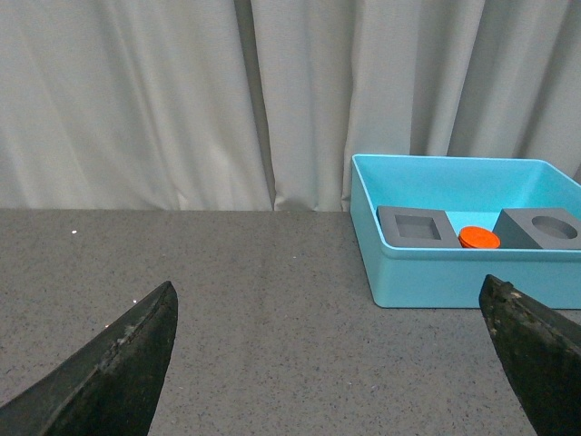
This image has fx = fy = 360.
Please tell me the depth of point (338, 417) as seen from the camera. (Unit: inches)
13.1 in
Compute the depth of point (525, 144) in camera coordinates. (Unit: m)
0.626 m
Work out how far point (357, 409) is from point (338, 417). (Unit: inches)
0.8 in
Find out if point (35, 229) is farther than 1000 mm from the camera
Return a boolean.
false
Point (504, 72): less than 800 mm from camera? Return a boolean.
true
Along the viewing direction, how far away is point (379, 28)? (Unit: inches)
18.1 in
